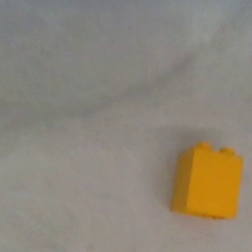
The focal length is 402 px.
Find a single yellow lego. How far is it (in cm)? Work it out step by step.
Location: (208, 180)
Edge pixels: (203, 216), (213, 147)
Size in the image = √((213 - 203)² + (216 - 147)²) = 70 px
Actual size ≈ 4.1 cm
Distance from the camera = focal length × actual size / size in the image = 402 × 4.1 / 70 = 23.5 cm
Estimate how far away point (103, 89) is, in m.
0.265
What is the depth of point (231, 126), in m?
0.277
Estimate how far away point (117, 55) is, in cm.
26.9
